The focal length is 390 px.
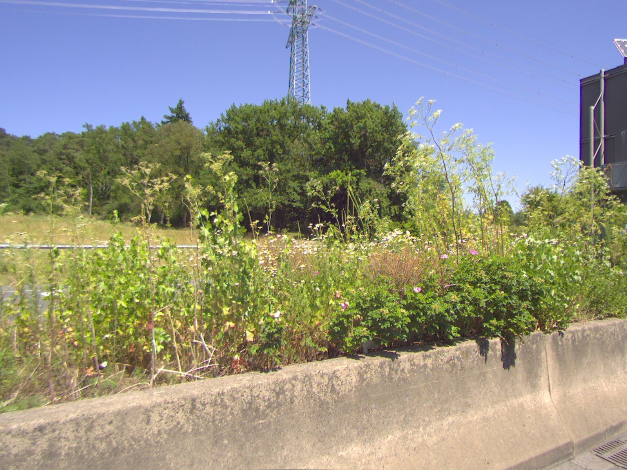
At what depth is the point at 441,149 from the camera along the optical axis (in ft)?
11.3

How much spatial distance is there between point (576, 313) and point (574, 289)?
32 centimetres

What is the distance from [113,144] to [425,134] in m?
88.0

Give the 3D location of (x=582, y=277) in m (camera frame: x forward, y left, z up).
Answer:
(4.26, -2.89, -0.44)

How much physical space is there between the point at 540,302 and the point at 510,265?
43 cm

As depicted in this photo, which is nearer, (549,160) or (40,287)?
(40,287)

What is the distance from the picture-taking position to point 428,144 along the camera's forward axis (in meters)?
3.15

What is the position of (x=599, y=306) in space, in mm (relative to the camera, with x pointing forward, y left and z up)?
(3861, -2784, -665)

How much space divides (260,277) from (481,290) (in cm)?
159

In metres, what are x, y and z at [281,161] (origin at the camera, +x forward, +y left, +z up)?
(50.38, 4.25, 9.18)

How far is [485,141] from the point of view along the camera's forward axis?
3170 millimetres

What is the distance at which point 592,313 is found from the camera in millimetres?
3822

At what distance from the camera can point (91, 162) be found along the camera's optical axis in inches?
2898

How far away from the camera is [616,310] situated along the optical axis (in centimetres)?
393

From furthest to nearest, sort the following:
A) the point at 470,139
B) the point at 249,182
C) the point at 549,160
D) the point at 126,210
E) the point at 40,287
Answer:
1. the point at 126,210
2. the point at 249,182
3. the point at 549,160
4. the point at 470,139
5. the point at 40,287

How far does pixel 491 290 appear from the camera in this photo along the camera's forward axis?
2.91 m

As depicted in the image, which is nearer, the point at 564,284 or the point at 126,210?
the point at 564,284

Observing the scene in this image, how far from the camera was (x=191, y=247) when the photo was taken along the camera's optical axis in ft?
6.39

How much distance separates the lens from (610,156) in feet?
20.9

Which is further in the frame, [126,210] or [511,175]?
[126,210]

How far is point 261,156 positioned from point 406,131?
170ft

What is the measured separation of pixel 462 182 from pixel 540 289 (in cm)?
101

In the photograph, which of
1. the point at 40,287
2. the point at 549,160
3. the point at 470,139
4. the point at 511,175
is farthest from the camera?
the point at 549,160
